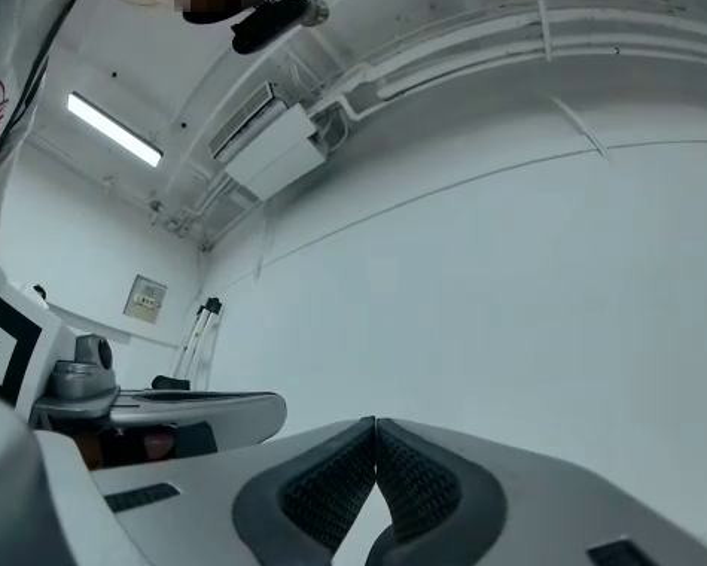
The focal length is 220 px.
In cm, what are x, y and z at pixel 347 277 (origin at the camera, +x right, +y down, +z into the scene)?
(-3.3, -2.9, 124.1)

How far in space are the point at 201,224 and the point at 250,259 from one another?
138.9 cm

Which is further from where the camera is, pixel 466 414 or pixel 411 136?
pixel 411 136

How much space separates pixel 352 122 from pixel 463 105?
91.6cm

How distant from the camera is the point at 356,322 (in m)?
1.077

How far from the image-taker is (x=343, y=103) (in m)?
1.298

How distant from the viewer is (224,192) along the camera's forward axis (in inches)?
93.74

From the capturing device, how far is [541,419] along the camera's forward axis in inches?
19.50

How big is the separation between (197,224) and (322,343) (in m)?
2.770

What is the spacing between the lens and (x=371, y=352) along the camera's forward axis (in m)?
0.962

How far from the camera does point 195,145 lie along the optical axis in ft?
6.184

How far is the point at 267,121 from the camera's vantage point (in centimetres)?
148.9

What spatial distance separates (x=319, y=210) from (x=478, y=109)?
1.374 metres

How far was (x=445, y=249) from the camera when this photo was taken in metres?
0.958

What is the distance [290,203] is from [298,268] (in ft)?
2.880

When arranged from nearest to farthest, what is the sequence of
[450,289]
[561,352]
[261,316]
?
[561,352] < [450,289] < [261,316]

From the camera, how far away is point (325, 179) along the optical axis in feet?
6.257

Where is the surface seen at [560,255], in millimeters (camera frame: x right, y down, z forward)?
(774, -122, 654)

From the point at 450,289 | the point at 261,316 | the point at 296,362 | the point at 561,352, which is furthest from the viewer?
the point at 261,316

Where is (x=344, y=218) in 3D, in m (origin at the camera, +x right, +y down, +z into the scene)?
(-0.062, -0.433, 1.488)

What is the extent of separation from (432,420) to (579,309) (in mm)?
662

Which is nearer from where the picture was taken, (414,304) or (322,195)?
(414,304)

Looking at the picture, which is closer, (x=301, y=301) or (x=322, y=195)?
(x=301, y=301)
